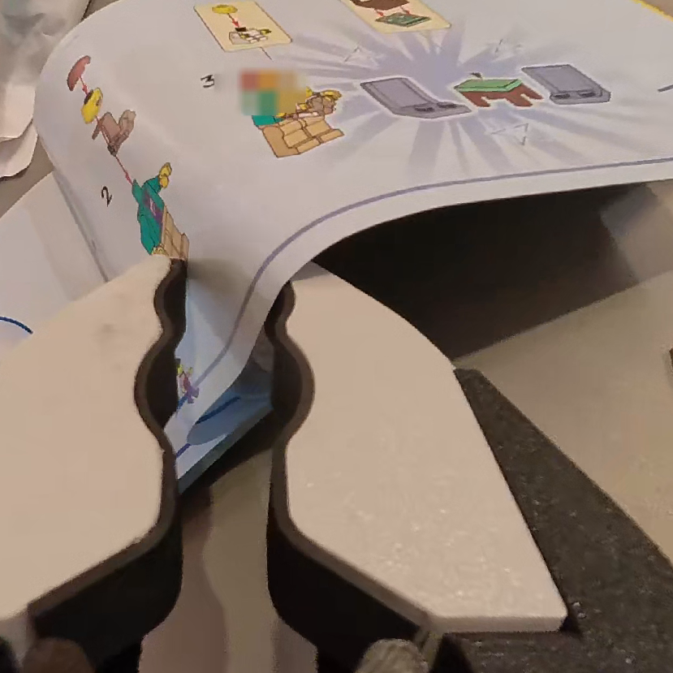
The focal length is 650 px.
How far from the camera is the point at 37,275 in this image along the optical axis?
203mm

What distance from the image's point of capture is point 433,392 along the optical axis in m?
0.09

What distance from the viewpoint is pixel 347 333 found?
0.339 ft

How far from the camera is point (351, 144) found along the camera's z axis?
0.443 feet

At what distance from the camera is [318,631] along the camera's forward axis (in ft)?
0.25

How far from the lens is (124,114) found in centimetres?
15.1

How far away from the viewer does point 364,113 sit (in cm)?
14.5

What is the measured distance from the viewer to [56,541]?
0.07 m
